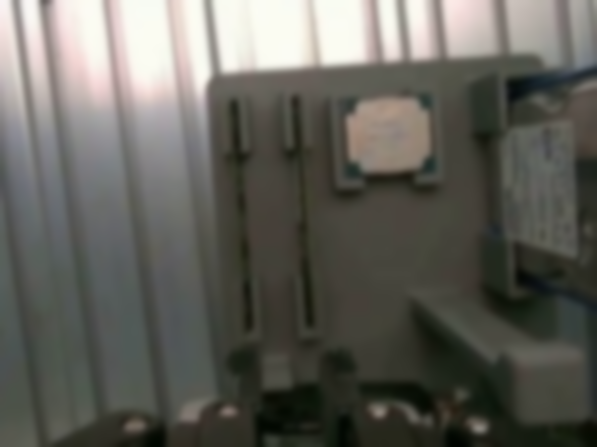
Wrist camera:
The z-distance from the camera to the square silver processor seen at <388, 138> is 331 millimetres.
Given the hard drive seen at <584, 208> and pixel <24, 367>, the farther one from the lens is pixel <24, 367>.
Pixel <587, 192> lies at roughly 247 millimetres from the camera.
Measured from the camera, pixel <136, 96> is 340 millimetres away.
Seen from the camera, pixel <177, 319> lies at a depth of 354 millimetres.
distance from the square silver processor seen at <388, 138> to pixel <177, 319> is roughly 171 millimetres
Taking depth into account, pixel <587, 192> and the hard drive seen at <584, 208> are 8 millimetres apart.
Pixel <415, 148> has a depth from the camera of 334 millimetres.
